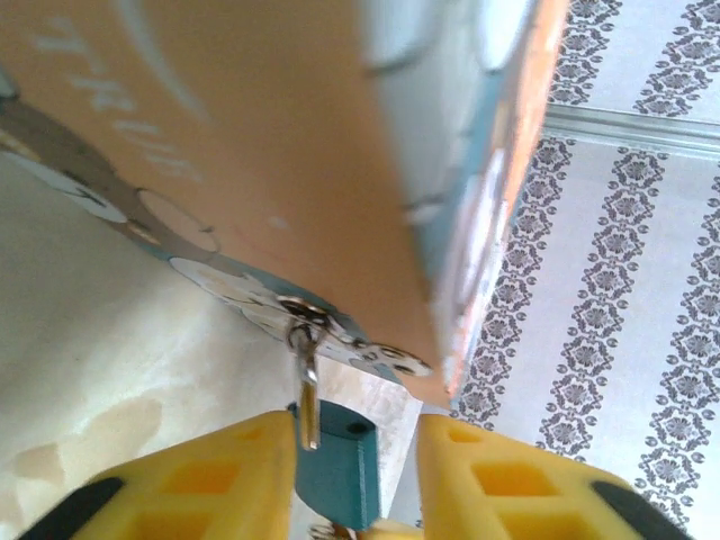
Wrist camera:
What planar move lines the claw up with the padlock @ (338, 462), no forward motion (m)? A rough figure will do.

left by 0.00, down by 0.01

Estimate depth: the padlock @ (338, 462). Give it in m. A rough figure will do.

0.10

